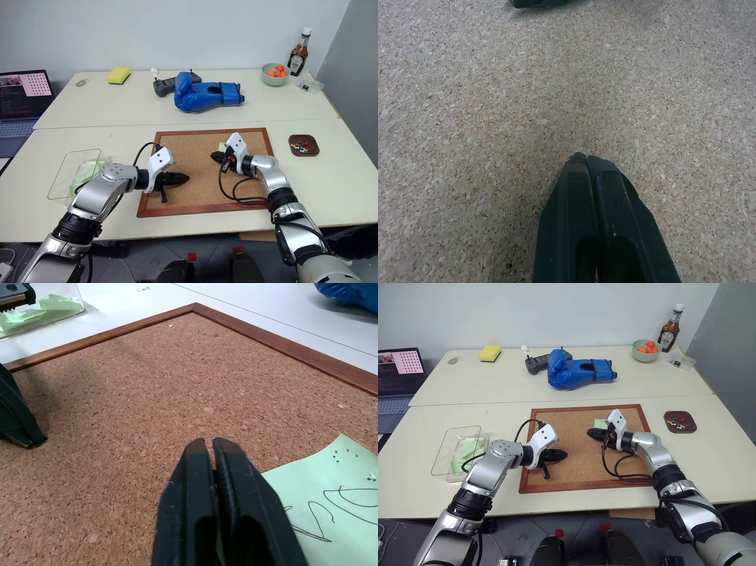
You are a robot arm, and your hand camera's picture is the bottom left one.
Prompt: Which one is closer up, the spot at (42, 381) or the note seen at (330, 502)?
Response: The note seen at (330, 502), by the look of it.

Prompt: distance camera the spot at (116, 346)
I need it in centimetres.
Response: Its depth is about 21.4 centimetres.

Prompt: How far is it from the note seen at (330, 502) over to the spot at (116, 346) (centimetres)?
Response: Just about 20.3 centimetres.

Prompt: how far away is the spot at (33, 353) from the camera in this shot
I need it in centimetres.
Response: Maybe 23.8 centimetres.

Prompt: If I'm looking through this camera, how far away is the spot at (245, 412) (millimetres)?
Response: I'd say 135 millimetres.

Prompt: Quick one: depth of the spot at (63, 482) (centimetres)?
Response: Approximately 11.2 centimetres.

